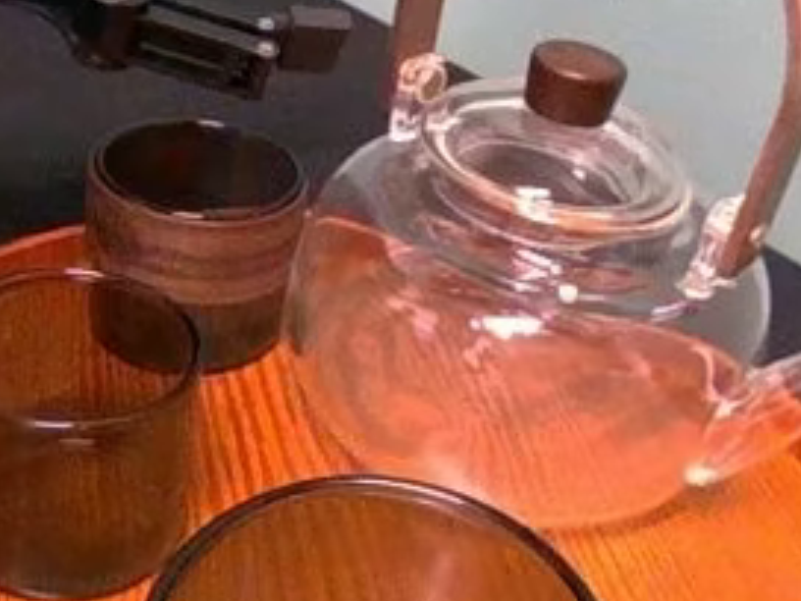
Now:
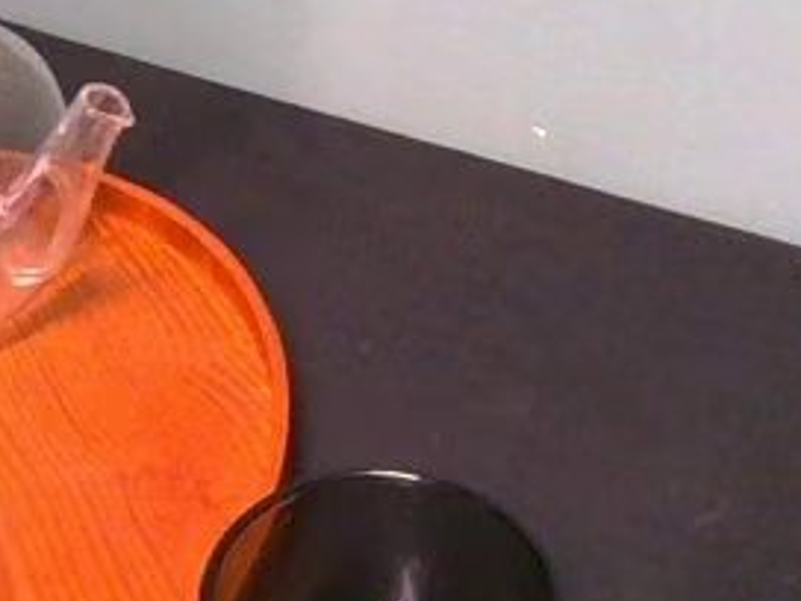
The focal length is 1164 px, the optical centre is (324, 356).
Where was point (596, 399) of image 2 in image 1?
out of view
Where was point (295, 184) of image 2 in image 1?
out of view
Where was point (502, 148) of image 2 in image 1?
out of view
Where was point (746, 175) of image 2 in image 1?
out of view
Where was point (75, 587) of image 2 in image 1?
out of view
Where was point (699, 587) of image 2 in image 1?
out of view
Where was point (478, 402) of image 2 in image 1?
out of view
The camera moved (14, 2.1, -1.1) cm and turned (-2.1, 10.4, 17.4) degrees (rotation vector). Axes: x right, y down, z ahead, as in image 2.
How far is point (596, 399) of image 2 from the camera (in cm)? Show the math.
Match in image 1: out of view, so can't triangulate
Depth by eye ≈ 34.9 cm
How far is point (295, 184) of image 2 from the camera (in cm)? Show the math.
Match in image 1: out of view, so can't triangulate
Depth by eye ≈ 46.6 cm
